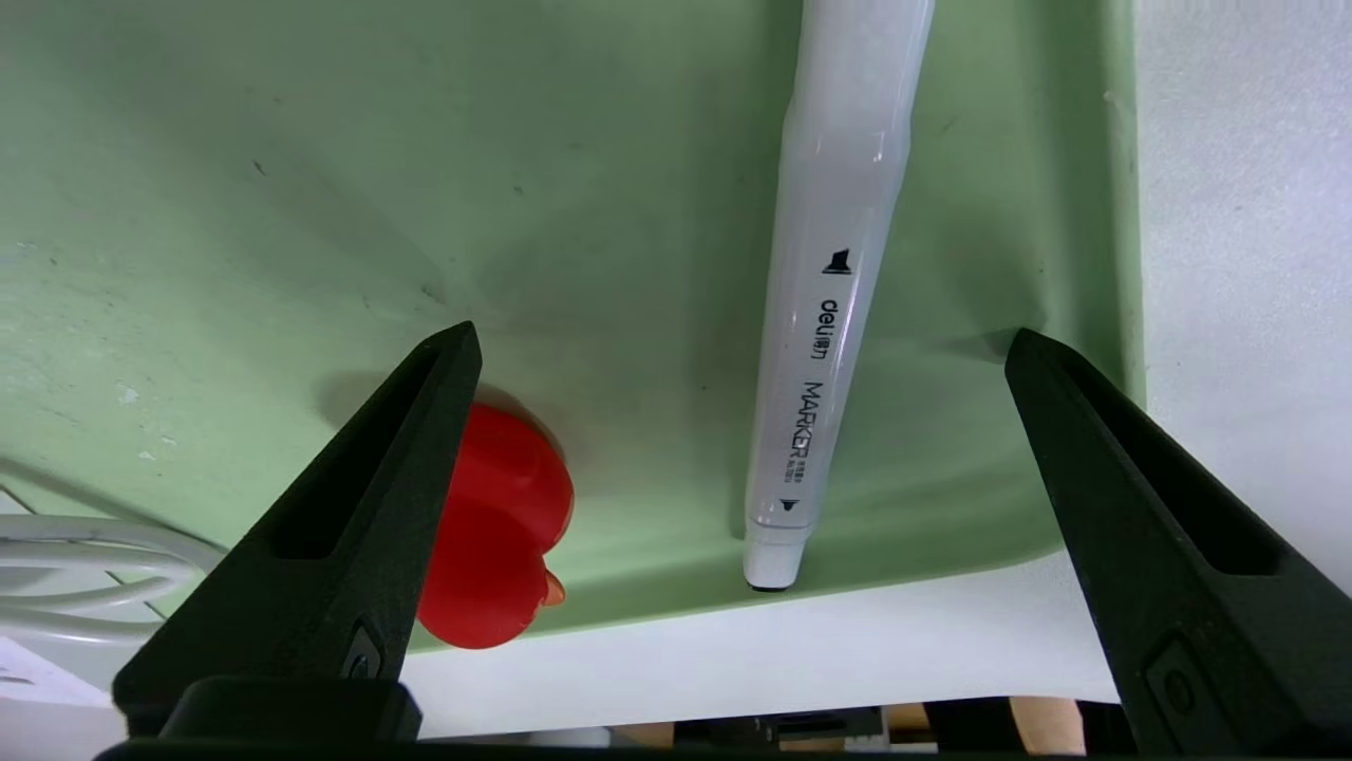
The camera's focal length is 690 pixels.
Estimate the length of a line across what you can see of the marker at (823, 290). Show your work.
Real span ≈ 1.5 cm
Edges: (769, 282), (870, 298)
Apparent span = √((870 - 769)² + (298 - 282)²) = 102 px
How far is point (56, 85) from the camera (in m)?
0.097
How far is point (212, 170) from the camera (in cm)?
10.6
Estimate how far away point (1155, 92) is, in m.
0.087
